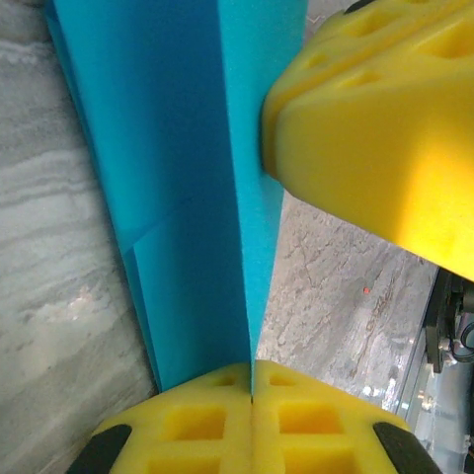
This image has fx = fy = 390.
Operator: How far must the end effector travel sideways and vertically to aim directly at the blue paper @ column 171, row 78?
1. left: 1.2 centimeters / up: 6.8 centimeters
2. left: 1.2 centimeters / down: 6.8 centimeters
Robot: 1
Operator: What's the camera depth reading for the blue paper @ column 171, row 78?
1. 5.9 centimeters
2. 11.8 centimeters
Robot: 1
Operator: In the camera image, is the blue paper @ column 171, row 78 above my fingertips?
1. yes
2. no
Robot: 1
